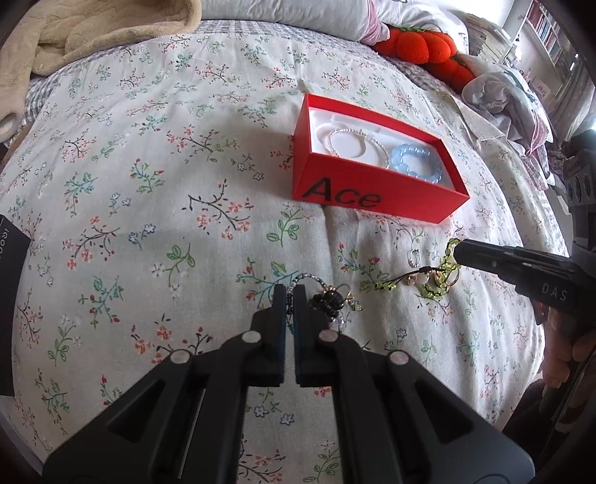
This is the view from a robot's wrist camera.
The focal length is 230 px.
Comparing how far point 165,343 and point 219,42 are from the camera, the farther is point 219,42.
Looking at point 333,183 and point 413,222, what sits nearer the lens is point 333,183.
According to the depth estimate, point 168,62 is 27 cm from the camera.
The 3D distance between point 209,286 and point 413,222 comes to 20 cm.
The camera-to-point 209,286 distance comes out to 15 cm.
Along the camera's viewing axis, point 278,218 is 19 cm out.
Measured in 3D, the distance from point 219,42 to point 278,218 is 36 cm.
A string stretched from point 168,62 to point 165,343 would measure 42 cm.
